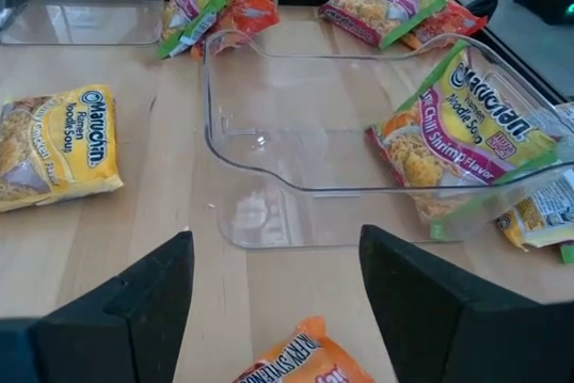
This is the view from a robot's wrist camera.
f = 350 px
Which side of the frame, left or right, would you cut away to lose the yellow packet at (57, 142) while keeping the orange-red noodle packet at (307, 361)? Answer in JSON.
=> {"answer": "left"}
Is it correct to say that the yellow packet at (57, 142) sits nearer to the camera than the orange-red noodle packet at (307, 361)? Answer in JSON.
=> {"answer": "no"}
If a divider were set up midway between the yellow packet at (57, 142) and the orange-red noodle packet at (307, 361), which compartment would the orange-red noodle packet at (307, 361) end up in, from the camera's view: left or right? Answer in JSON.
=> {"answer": "right"}
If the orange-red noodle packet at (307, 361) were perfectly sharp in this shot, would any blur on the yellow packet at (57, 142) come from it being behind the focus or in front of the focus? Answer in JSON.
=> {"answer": "behind the focus"}
